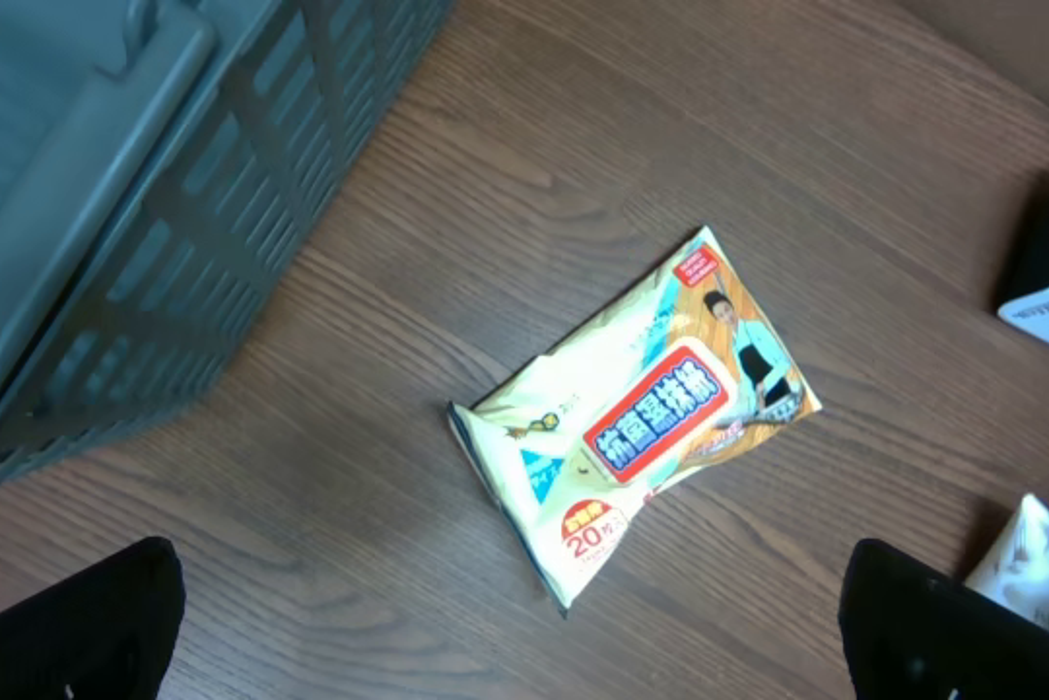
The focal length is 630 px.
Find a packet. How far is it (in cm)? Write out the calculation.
Location: (669, 385)
Edge pixels: (503, 511), (767, 325)
Apparent size = √((767 − 503)² + (511 − 325)²) = 323 px
True size ≈ 19.7 cm
Depth = focal length × true size ÷ apparent size = 630 × 19.7 ÷ 323 = 38.4 cm
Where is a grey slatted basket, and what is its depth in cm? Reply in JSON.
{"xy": [117, 158], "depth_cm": 13.1}
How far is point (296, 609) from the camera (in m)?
0.370
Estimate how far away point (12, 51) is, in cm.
35.8
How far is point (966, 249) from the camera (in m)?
0.443
